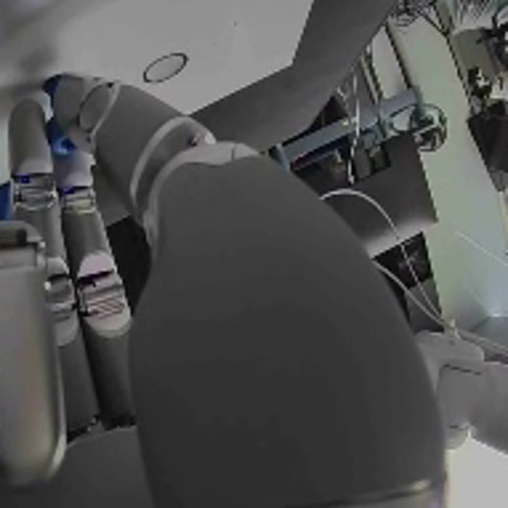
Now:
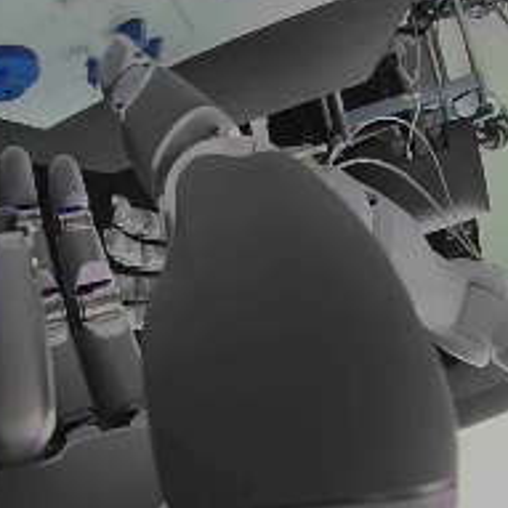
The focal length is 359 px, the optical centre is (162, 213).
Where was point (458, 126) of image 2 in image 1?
[398, 142]
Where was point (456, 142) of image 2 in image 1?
[397, 159]
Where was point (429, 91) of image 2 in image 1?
[367, 113]
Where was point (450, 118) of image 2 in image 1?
[389, 135]
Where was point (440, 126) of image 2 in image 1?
[379, 145]
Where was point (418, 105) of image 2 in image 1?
[357, 128]
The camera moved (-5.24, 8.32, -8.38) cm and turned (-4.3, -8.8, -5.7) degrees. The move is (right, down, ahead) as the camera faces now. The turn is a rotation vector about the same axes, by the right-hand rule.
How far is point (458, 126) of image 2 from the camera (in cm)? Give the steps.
Match in image 1: (398, 142)
Lens distortion: too large to triangulate
Depth by eye ≈ 125.3 cm
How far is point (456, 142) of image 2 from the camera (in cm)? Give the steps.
Match in image 1: (397, 159)
Lens distortion: too large to triangulate
Depth by eye ≈ 125.6 cm
